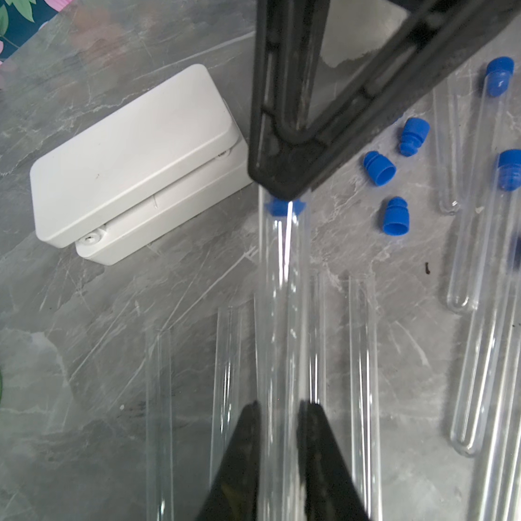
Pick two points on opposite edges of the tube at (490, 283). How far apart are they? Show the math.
Real size ~ 16.1 cm
Endpoints: (464, 454), (512, 149)
Apparent size = sqrt((512 - 464)**2 + (454 - 149)**2) = 309 px
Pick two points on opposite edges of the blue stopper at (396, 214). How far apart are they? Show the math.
Real size ~ 2.2 cm
Endpoints: (396, 197), (396, 235)
Apparent size = 235 - 197 = 38 px
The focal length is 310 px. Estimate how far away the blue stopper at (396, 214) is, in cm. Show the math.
Depth = focal length * real size / apparent size = 310 * 2.2 / 38 = 17.9 cm
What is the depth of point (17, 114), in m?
0.330
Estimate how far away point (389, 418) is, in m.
0.170
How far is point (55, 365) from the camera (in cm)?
22.7
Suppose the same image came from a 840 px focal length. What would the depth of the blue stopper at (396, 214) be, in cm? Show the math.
Depth = focal length * real size / apparent size = 840 * 2.2 / 38 = 48.6 cm
